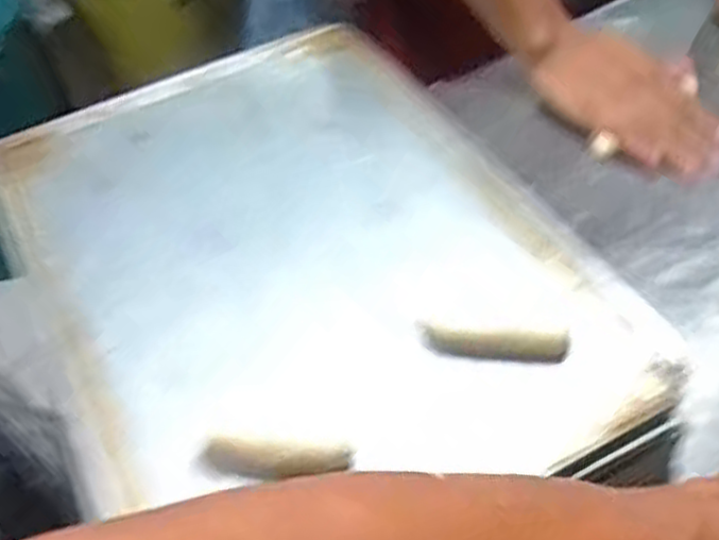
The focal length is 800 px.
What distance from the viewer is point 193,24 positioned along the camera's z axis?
1.474 metres

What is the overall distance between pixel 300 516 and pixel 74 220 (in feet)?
1.325

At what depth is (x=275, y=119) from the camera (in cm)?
67.1

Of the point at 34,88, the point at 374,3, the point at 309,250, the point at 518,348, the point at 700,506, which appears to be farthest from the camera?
the point at 34,88

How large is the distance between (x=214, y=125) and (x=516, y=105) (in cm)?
28.8

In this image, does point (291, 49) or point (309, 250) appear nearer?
point (309, 250)

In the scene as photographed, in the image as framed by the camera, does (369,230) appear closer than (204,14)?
Yes

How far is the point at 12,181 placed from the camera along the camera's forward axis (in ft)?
2.084

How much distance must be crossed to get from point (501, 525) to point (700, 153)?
0.503m

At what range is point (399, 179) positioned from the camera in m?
0.611

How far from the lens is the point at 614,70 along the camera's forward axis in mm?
706

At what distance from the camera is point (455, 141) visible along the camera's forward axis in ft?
2.057

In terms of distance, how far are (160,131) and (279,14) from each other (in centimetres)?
35.4

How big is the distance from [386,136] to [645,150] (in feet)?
0.776

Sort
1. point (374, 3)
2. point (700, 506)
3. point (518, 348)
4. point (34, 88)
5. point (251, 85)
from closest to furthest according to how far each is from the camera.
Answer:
point (700, 506) < point (518, 348) < point (251, 85) < point (374, 3) < point (34, 88)

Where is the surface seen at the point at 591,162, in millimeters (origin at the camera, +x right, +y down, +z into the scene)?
(205, -95, 716)

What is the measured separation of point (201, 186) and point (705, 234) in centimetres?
41.1

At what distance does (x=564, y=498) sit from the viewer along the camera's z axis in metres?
0.331

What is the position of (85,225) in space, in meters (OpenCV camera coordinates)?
(-0.206, -0.033, 0.598)

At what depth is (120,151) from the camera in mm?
645

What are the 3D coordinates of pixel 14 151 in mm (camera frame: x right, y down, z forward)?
(-280, -96, 643)

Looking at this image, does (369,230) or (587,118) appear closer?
(369,230)

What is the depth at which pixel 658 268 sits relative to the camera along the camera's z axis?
0.652 m
